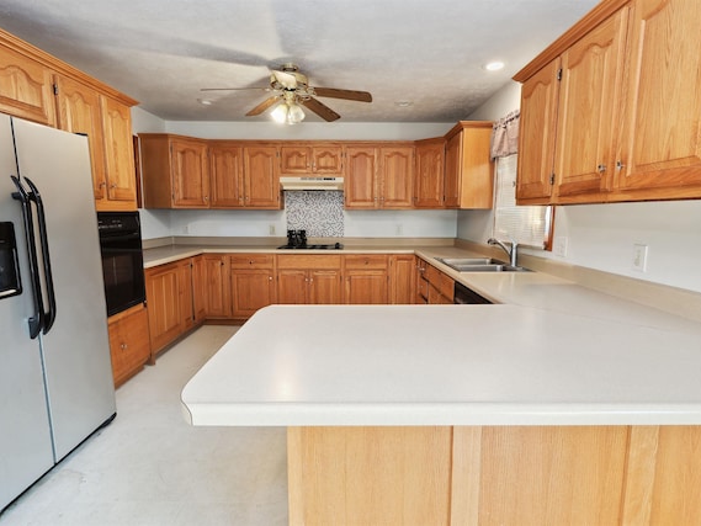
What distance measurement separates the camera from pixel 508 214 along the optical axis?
284 cm

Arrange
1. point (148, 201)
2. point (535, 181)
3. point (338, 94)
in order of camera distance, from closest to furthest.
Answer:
point (535, 181)
point (338, 94)
point (148, 201)

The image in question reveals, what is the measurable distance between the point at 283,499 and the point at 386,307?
38.9 inches

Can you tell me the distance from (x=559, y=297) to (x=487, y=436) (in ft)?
3.32

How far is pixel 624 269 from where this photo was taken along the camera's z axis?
1649mm

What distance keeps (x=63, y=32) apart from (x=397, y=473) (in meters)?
2.89

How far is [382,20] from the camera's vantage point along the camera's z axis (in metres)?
1.96

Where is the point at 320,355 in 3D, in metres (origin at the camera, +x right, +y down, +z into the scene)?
(-0.08, 0.24, 0.92)

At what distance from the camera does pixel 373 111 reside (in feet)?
12.3

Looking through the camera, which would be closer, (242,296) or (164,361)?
(164,361)

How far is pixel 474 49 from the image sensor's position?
7.53 ft

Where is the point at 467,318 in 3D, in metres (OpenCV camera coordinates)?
(0.42, 0.20, 1.26)

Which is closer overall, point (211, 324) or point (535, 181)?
point (535, 181)

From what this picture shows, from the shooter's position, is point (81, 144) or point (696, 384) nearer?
point (696, 384)

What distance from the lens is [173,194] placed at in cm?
383

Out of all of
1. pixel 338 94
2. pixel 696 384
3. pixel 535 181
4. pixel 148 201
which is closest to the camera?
pixel 696 384

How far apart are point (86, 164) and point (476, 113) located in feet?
11.1

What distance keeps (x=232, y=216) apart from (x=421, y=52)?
2.94m

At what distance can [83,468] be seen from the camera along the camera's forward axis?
5.87ft

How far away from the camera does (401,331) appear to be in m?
1.11

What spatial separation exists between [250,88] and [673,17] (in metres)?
2.55

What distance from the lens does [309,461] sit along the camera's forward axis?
86 cm

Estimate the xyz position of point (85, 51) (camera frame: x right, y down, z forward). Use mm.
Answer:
(-1745, -1399, 2362)
